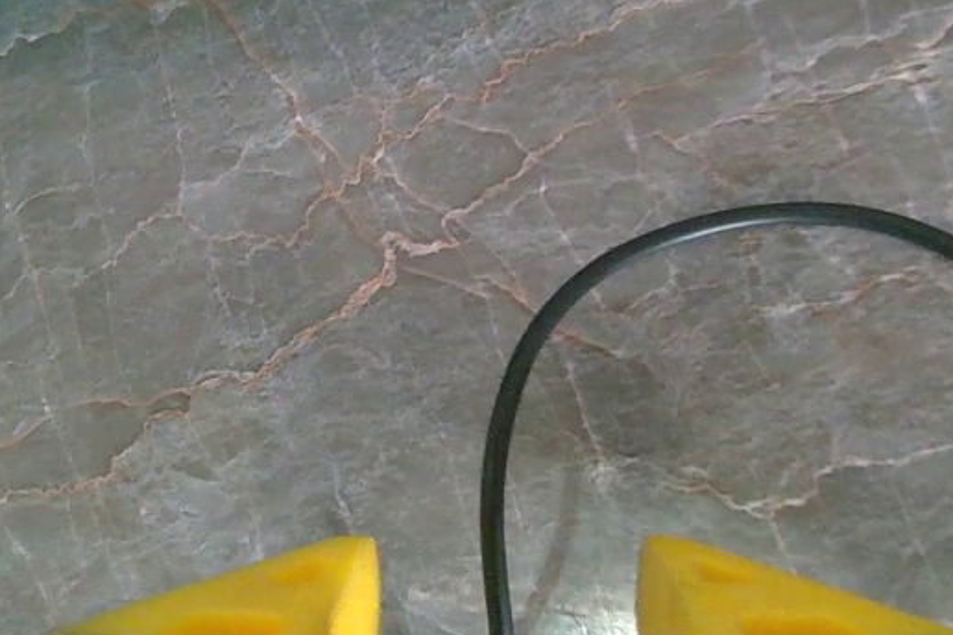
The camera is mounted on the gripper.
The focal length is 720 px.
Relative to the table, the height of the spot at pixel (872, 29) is 0 mm.
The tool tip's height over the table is 32 mm.
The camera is 119 mm above the table.
